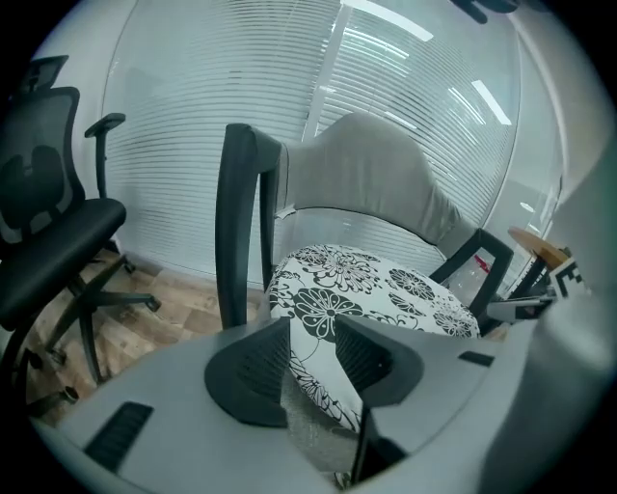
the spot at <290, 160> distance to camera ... 19 cm
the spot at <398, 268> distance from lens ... 30 cm
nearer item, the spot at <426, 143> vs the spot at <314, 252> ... the spot at <314, 252>
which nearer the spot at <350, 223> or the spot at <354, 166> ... the spot at <354, 166>
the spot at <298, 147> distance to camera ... 20 cm
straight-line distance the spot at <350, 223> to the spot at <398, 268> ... 28 cm
